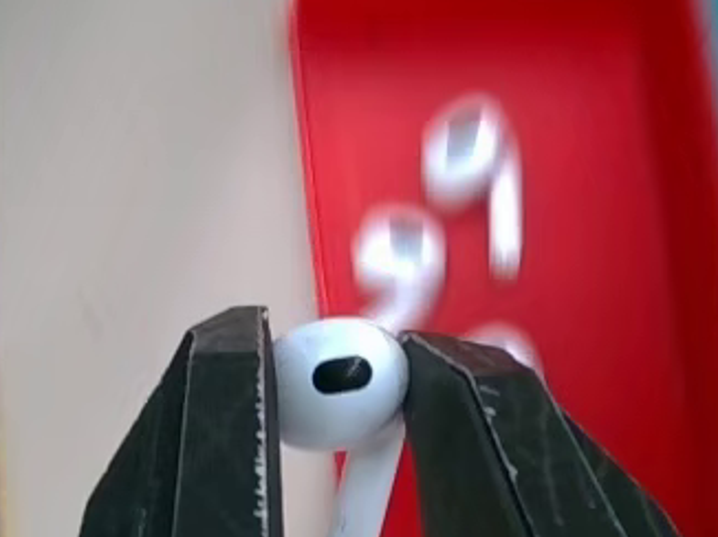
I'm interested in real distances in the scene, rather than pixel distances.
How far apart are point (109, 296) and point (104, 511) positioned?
0.12 meters

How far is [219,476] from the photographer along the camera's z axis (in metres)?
0.07

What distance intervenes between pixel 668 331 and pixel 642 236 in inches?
0.76

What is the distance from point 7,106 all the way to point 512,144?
0.359ft

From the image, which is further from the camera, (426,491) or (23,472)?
(23,472)

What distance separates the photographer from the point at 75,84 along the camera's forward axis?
0.19 m

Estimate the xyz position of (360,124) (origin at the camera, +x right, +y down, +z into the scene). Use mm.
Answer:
(0, -30, 183)

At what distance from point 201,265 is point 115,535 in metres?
0.12

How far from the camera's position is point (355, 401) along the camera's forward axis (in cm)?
9.5

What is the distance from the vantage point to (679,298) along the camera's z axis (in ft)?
0.58

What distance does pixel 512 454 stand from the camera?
0.07 metres

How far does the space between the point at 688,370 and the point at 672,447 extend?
15 millimetres

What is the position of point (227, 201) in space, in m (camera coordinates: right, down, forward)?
(-0.028, -0.014, 0.183)

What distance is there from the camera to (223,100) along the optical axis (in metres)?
0.19

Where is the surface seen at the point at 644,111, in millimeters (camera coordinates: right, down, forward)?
(57, -32, 182)

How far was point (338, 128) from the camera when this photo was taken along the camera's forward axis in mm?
183

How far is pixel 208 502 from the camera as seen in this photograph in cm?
6.3

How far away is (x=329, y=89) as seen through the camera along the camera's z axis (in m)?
0.18

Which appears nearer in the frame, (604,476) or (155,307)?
(604,476)

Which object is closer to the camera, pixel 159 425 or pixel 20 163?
pixel 159 425

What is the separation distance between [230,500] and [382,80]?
0.13 m
